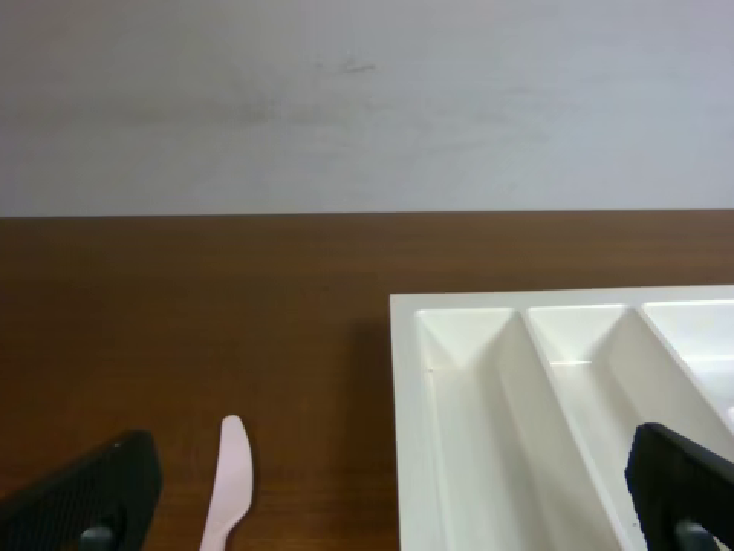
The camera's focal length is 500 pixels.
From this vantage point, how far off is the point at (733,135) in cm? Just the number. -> 55.0
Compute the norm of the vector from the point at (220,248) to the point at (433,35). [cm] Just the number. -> 32.2
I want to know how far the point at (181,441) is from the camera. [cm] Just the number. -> 32.3
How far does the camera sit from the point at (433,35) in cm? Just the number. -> 51.9
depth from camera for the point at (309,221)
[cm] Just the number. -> 60.9
